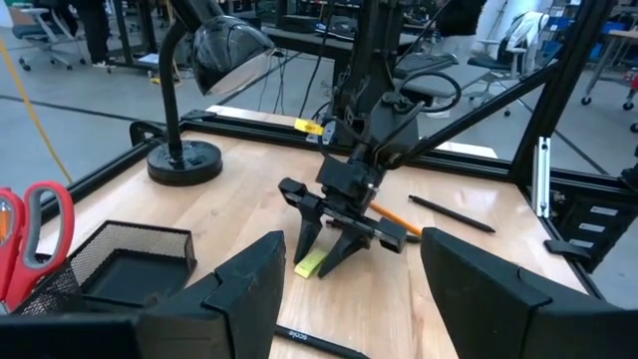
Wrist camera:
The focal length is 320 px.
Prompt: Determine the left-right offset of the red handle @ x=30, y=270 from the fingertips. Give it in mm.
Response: Maybe 238 mm left.

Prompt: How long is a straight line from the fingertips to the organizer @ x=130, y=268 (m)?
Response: I estimate 0.368 m.

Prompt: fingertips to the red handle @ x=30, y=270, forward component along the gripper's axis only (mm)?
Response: 114 mm.

